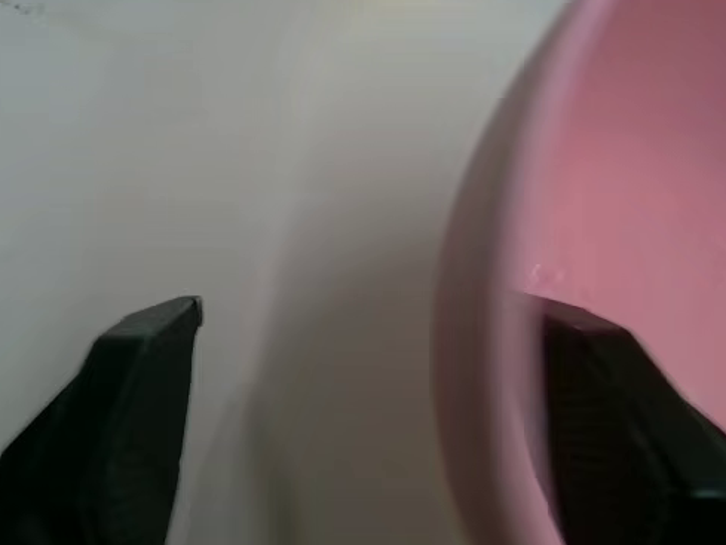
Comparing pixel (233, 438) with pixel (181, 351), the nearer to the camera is pixel (181, 351).
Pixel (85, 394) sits 0.066 m from the camera.
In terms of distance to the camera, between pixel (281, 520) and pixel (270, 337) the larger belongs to pixel (270, 337).
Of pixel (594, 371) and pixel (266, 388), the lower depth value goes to pixel (594, 371).
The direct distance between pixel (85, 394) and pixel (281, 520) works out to 0.064 m.
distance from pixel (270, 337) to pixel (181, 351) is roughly 0.052 m
